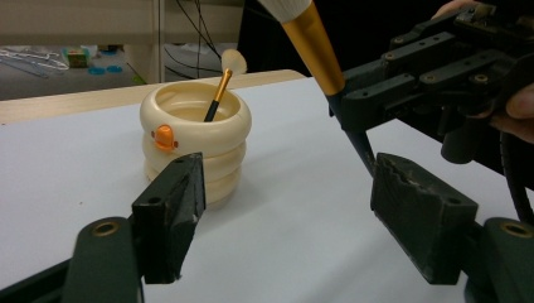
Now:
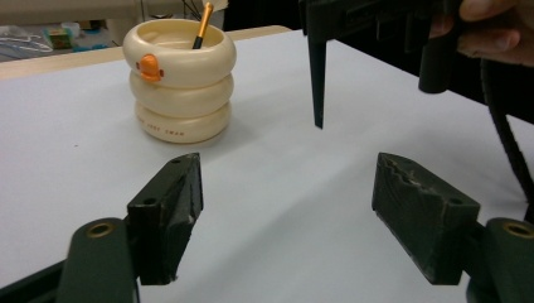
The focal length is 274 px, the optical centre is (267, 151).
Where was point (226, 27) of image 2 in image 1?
hidden
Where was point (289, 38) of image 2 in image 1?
[301, 86]
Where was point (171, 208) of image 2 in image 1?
on the gripper
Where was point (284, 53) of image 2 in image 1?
[295, 103]
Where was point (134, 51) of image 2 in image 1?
[150, 116]
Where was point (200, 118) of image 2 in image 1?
[210, 183]
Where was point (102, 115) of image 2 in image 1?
[111, 167]
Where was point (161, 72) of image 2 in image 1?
[176, 143]
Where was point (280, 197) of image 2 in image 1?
[286, 275]
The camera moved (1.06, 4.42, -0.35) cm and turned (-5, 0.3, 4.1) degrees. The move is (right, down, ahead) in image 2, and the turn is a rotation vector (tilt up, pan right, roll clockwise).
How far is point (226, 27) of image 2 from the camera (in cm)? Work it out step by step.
Match in image 1: hidden, so can't triangulate
Estimated depth ≈ 154.6 cm
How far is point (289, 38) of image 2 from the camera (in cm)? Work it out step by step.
Match in image 1: (301, 86)
Lens distortion: small
With the camera's turn undone = (301, 86) rotated by (5, -0.3, -4.1) degrees = (295, 58)
Shift in y = 58 − 38 = 20 px
Pixels from centre = 58 − 151 = -93 px
Depth = (focal length × move down − pixels from centre × move ahead) ÷ shift = (274 × 4.42 − (-93) × (-0.35)) ÷ 20 = (1211.08 − 32.55) ÷ 20 = 1178.53 ÷ 20 = 58.9 cm
